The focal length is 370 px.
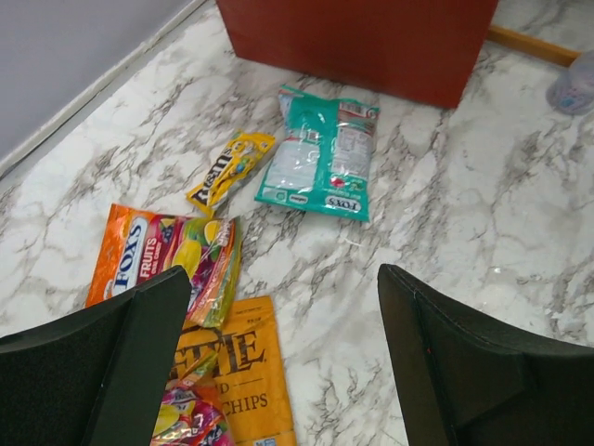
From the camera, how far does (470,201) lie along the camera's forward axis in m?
0.448

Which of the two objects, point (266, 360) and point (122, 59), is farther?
point (122, 59)

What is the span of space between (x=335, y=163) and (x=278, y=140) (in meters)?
0.094

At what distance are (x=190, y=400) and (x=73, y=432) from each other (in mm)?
303

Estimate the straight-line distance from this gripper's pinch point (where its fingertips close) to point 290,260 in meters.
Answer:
0.289

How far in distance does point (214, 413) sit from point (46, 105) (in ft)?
1.528

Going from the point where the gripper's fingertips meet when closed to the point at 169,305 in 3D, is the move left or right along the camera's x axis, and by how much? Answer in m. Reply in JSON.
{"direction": "left", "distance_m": 0.038}

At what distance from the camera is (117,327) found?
90mm

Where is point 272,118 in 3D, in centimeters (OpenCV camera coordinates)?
(-3.8, -14.9, 49.4)

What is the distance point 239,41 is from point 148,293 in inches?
18.14

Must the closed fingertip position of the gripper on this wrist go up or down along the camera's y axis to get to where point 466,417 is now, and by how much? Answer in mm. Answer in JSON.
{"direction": "down", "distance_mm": 20}

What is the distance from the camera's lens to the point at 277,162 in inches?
17.31

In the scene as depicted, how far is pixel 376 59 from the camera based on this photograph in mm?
420

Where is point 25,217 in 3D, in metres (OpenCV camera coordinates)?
(-0.360, -0.013, 0.471)

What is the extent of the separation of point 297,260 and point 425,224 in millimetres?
162

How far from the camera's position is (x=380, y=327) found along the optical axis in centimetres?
41.0

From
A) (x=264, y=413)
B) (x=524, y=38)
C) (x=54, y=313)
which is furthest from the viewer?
(x=524, y=38)

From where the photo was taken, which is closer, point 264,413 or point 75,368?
point 75,368

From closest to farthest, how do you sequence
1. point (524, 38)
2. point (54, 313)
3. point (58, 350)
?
point (58, 350), point (54, 313), point (524, 38)

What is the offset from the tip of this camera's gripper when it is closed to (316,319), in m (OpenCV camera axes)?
(0.026, 0.086, 0.267)

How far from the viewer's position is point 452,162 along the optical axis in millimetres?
464

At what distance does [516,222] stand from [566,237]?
59 millimetres

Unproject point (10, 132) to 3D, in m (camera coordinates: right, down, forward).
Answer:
(-0.392, -0.129, 0.487)

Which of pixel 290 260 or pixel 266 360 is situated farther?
pixel 290 260

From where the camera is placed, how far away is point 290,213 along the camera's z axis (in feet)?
1.491

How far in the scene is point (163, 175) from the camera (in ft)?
1.568

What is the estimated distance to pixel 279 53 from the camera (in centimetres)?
47.1
